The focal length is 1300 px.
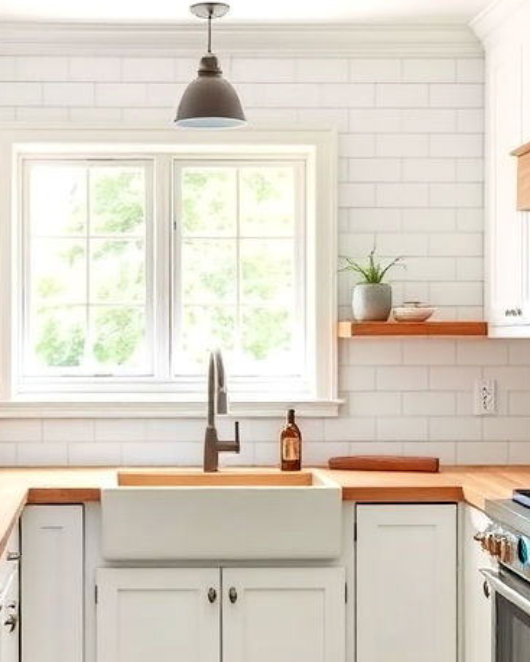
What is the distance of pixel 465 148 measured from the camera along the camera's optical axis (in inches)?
191

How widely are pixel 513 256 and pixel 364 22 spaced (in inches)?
40.1

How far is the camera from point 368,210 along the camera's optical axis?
486 cm

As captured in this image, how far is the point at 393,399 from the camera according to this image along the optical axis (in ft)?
15.8

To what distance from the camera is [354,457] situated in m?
4.63

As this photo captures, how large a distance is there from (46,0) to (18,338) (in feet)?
3.92

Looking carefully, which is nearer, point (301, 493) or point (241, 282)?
point (301, 493)

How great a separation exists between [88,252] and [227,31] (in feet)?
3.09

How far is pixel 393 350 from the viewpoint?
4839mm

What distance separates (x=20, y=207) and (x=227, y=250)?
78 cm

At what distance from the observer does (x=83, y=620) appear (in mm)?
4032

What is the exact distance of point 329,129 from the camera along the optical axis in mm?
4818

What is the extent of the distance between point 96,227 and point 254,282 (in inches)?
24.7

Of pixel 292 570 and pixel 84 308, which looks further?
pixel 84 308

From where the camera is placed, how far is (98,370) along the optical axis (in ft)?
15.8

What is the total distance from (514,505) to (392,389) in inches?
50.4

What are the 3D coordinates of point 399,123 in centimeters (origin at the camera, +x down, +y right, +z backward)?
(-76, 49, -487)

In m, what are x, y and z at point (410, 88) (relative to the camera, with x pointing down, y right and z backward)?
(-0.88, 0.53, -4.86)

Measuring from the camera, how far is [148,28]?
4.70 m

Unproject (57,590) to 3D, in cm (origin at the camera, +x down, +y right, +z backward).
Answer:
(82, -66, -403)
